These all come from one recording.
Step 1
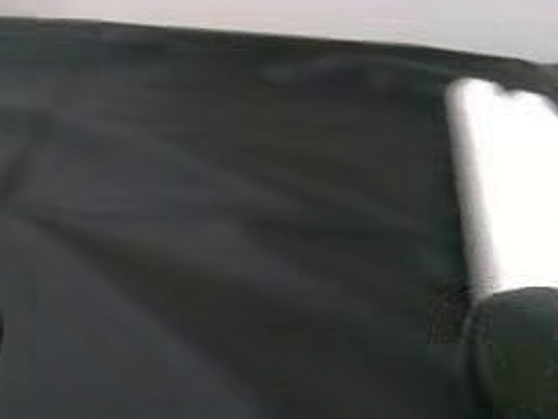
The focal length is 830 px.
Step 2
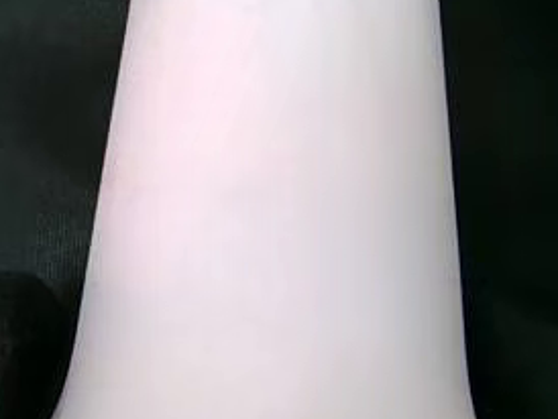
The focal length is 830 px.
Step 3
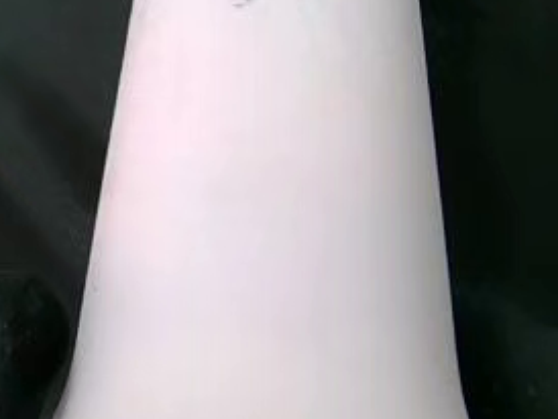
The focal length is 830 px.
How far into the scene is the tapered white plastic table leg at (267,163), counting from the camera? Depth: 3.1 inches.
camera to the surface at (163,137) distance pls The camera is 3.3 inches from the surface at (163,137).
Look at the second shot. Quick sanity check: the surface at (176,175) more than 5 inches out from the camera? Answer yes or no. No.
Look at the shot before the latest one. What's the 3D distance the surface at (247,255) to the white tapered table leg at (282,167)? approx 0.4 inches
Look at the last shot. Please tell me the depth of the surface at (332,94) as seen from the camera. 3.4 inches from the camera.
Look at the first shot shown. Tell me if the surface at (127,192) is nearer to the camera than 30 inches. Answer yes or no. Yes.
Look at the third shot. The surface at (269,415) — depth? 2.6 inches or so.
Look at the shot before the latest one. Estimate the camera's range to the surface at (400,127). I'd say 3.3 inches.
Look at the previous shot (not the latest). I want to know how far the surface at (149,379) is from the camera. Approximately 2.6 inches.
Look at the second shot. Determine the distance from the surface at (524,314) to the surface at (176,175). Approximately 1.4 inches.
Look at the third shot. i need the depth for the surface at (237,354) Close to 2.7 inches.
